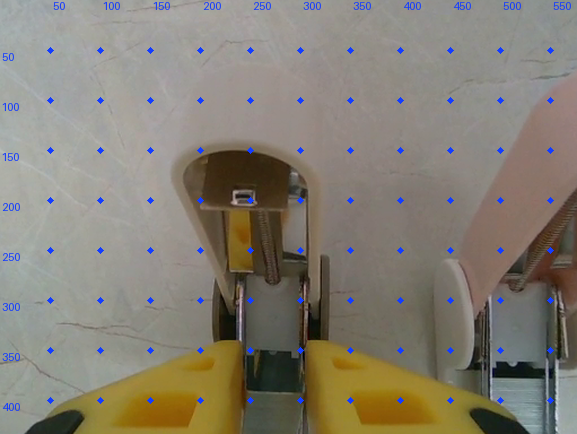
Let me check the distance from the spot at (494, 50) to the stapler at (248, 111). 96 millimetres
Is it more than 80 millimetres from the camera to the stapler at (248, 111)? no
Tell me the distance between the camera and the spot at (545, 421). 105 millimetres
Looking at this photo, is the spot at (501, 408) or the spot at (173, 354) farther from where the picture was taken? the spot at (173, 354)
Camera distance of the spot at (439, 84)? 125 millimetres
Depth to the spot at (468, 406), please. 66 millimetres
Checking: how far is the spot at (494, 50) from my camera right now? 124 millimetres
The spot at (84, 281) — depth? 131 millimetres
